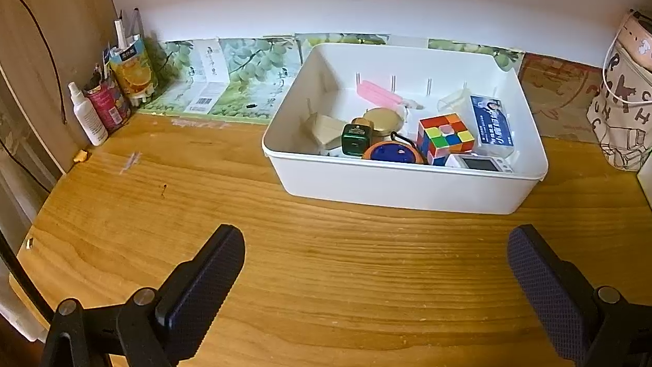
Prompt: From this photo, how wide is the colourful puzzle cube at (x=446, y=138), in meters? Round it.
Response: Something like 0.07 m.

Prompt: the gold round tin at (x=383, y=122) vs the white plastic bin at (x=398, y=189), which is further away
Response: The gold round tin is farther.

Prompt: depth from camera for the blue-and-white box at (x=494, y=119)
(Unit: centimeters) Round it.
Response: Somewhere near 41 cm.

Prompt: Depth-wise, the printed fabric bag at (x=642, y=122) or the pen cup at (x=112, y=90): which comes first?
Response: the printed fabric bag

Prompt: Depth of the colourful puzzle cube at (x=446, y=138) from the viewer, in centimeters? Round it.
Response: Depth: 38 cm.

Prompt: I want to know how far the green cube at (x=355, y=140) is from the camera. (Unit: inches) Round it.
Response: I'd estimate 16 in.

